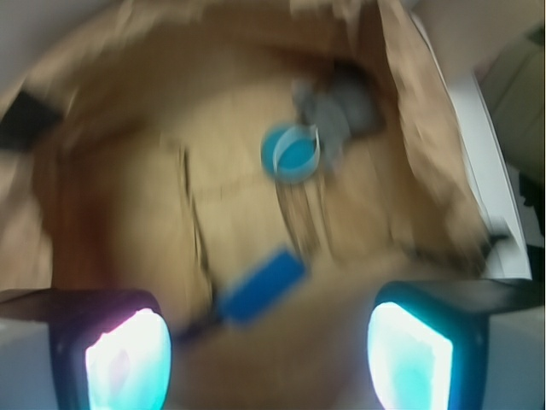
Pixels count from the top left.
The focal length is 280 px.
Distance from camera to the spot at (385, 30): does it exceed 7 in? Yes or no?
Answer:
no
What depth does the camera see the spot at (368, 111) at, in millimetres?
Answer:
197
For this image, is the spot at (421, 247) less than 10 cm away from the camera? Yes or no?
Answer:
no
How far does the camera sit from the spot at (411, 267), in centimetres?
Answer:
20.9
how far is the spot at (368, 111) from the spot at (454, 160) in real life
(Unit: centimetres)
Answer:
8.4
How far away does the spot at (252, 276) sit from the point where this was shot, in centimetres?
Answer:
22.3
